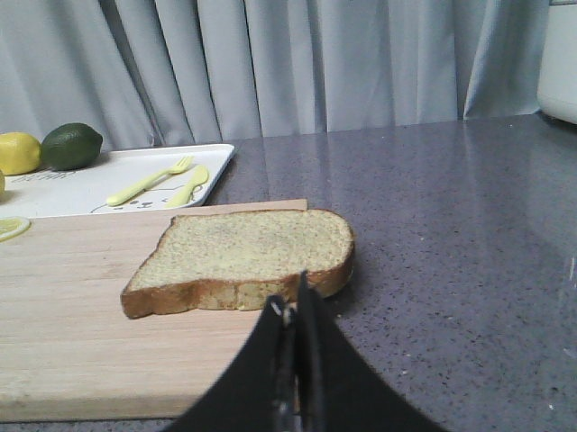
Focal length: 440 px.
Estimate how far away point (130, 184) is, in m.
0.567
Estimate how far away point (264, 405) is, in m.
0.067
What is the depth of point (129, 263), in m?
0.339
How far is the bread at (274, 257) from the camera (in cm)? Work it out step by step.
Real size ≈ 14.1 cm
Opposite edges: (138, 268), (354, 252)
Apparent size = √((354 - 138)² + (268 - 252)²) = 217 px
Depth = focal length × real size / apparent size = 440 × 14.1 / 217 = 28.6 cm
